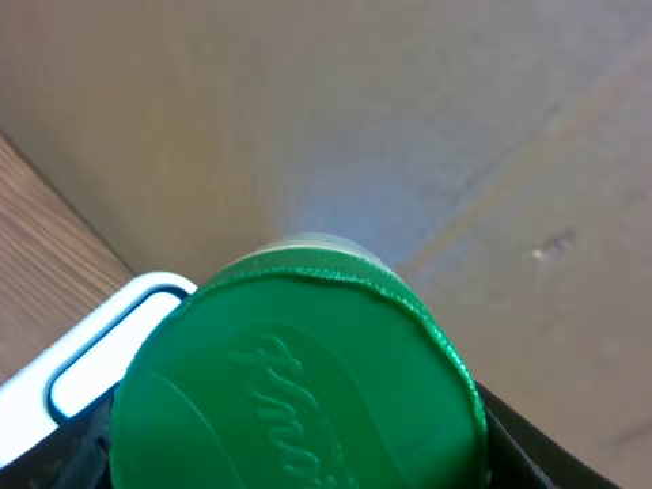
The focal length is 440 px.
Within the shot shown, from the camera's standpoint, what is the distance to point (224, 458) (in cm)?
7.2

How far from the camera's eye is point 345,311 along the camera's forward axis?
69 millimetres

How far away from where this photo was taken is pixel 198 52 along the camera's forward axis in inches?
10.43

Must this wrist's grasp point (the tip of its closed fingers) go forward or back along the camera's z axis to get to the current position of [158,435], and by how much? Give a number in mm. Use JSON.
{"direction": "back", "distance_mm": 23}

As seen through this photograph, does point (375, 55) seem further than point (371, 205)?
No

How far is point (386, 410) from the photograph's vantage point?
0.070 m

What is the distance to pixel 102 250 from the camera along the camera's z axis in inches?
12.90

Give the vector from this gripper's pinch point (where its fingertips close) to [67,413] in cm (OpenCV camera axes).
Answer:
(-10.9, 3.9, 9.2)

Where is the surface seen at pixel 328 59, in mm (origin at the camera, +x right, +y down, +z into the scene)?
(1, -97, 229)

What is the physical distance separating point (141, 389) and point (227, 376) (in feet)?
0.048

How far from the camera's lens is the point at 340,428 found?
71 mm

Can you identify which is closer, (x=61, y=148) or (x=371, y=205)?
(x=371, y=205)

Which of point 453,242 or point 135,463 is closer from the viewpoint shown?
point 135,463

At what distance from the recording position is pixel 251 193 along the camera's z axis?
282 millimetres

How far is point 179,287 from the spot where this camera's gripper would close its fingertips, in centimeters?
16.1

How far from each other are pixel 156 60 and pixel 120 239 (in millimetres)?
141

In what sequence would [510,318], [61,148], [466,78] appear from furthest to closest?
[61,148], [510,318], [466,78]

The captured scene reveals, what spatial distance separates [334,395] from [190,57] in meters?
0.258

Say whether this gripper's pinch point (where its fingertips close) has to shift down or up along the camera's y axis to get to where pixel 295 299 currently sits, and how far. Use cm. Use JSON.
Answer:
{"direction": "up", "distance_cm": 2.6}

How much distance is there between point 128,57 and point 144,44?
0.019 metres

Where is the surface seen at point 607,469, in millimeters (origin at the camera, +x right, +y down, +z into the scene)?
(148, 118, 235)

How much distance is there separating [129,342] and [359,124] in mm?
160

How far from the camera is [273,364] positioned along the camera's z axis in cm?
7.0

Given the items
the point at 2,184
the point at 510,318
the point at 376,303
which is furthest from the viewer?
the point at 2,184

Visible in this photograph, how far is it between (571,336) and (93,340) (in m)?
0.233

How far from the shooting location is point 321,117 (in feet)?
0.793

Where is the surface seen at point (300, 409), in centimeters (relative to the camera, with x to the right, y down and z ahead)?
(-0.4, 2.6, 7.0)
